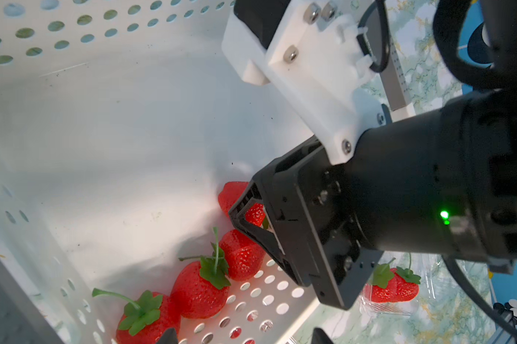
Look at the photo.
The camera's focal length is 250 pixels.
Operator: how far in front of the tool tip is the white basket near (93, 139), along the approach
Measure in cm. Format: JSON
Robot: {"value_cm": 10.9}
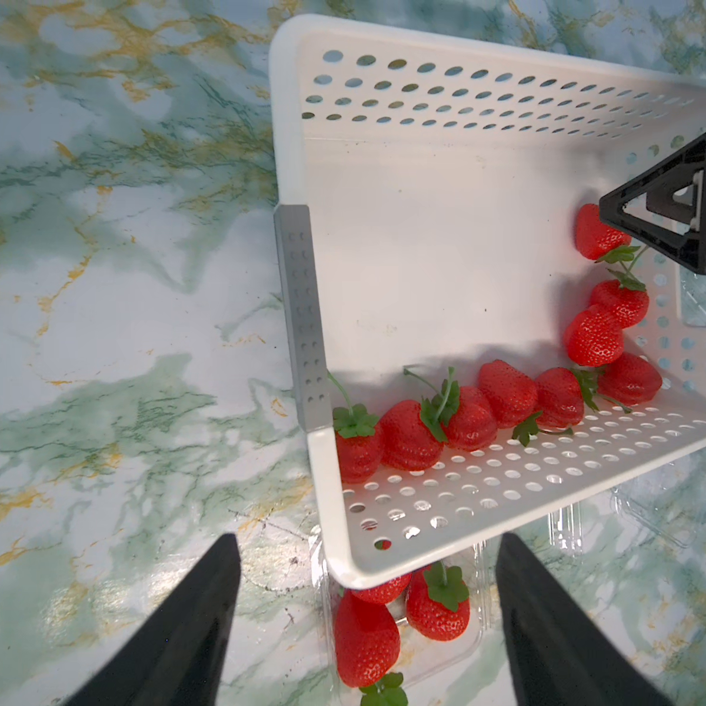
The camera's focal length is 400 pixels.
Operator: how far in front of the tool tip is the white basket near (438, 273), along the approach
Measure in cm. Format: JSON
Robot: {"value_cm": 19.2}
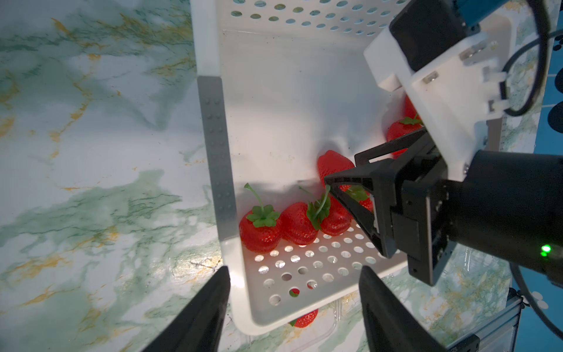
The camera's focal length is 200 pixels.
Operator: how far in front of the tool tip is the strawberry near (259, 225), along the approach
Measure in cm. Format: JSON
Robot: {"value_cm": 7.0}
